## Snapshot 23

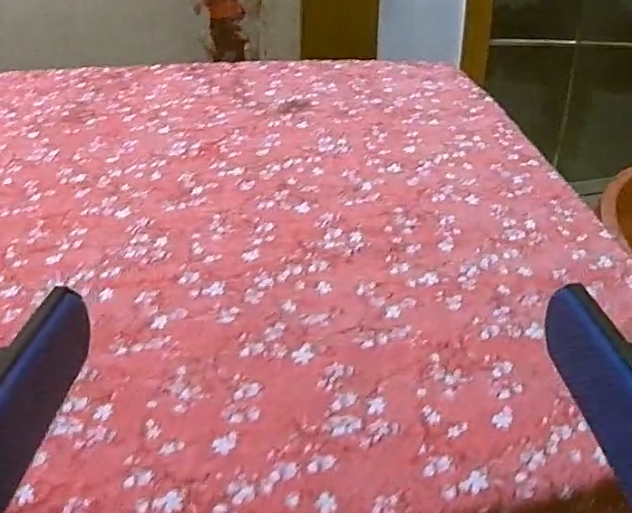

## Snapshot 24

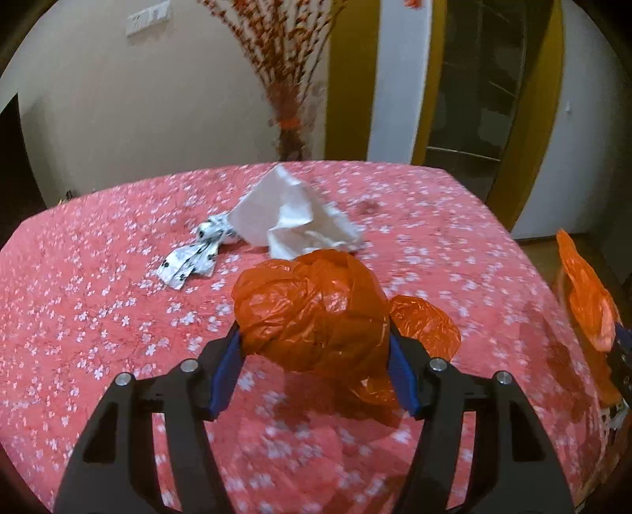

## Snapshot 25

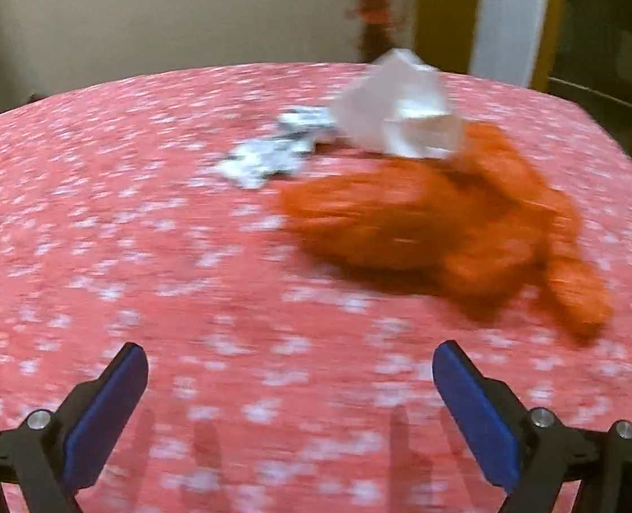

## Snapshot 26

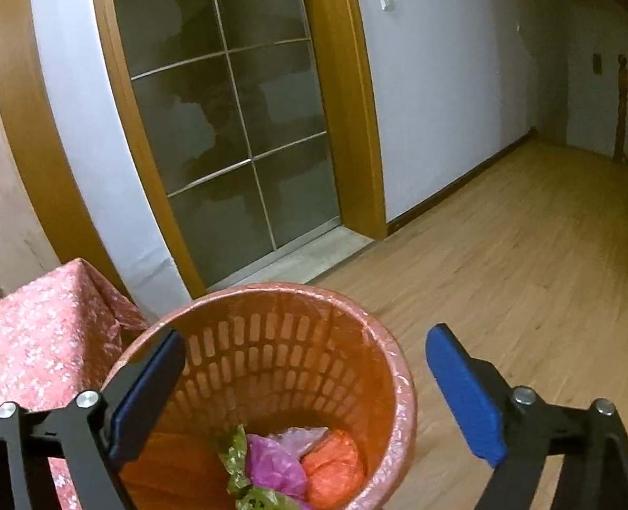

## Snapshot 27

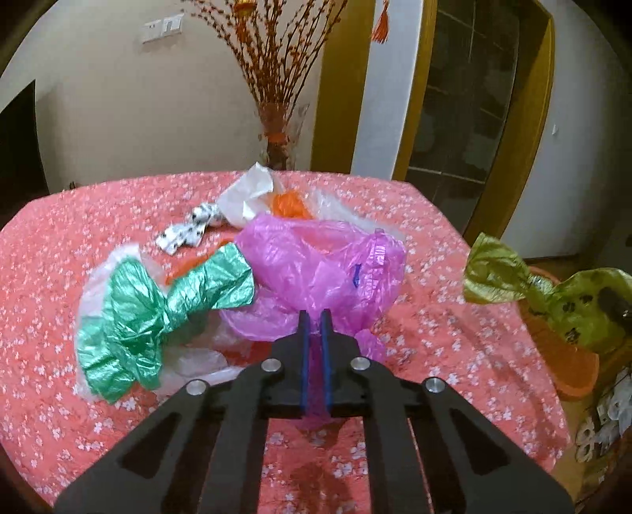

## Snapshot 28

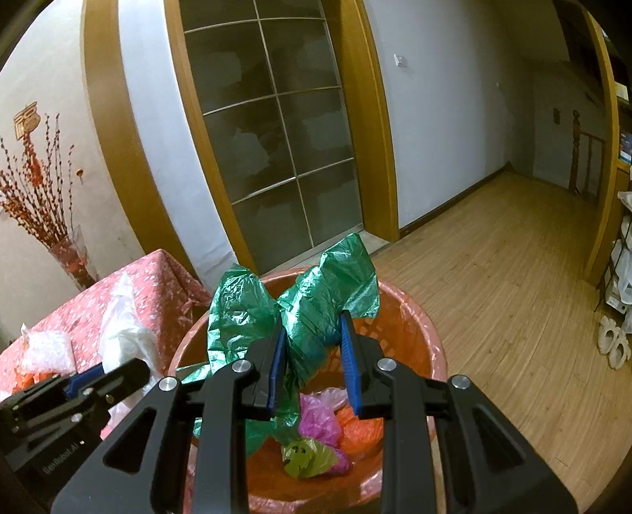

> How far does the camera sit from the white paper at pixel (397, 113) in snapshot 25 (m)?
Approximately 0.199 m.
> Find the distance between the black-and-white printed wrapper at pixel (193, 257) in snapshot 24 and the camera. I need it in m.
0.205 m, roughly.
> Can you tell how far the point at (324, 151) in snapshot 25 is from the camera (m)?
0.247 m from the camera.
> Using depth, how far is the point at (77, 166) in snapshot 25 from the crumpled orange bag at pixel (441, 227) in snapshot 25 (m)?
roughly 0.295 m
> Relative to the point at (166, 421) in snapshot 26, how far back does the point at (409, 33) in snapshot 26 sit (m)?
Around 1.033 m deeper.
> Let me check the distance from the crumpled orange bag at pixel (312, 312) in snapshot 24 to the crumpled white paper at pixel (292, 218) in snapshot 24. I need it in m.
0.102 m
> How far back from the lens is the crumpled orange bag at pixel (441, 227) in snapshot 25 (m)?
The depth is 0.145 m.
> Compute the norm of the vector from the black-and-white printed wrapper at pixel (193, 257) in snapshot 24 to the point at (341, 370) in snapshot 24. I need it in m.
Around 0.172 m.
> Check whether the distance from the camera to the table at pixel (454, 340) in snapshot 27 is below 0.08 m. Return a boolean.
False
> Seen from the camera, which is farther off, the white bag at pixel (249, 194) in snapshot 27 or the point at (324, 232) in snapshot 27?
Farther: the white bag at pixel (249, 194) in snapshot 27
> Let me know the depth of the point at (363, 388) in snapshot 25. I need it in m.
The point at (363, 388) in snapshot 25 sits about 0.139 m away.
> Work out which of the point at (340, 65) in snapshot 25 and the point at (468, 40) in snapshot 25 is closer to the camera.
The point at (340, 65) in snapshot 25 is nearer the lens.
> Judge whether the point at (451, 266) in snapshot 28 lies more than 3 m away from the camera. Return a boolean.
False
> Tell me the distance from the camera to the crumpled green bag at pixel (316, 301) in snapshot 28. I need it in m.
Roughly 0.109 m.
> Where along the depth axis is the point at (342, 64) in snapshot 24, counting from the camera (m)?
That's 0.581 m.
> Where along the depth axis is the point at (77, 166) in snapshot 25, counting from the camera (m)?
About 0.251 m from the camera.
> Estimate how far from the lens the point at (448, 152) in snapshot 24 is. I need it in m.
It's 1.177 m away.
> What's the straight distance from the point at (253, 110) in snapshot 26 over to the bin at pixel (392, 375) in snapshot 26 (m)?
1.362 m
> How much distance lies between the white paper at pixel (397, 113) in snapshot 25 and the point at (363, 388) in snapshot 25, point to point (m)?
Estimated: 0.159 m.
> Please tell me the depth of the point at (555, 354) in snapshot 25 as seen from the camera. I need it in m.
The depth is 0.144 m.
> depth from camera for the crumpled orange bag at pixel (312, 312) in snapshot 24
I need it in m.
Depth: 0.093 m.
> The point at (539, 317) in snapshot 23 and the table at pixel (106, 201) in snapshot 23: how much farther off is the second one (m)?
Depth difference is 0.088 m.
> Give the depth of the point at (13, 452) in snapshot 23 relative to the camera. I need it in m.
0.078 m or so.
